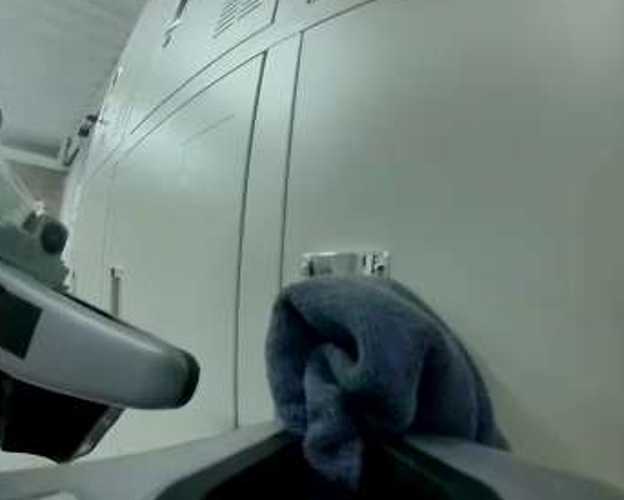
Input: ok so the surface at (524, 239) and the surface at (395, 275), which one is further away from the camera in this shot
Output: the surface at (395, 275)
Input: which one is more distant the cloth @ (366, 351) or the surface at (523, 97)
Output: the surface at (523, 97)
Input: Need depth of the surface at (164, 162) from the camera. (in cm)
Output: 24.3 centimeters
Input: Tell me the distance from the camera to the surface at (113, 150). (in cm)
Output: 38.9 centimeters
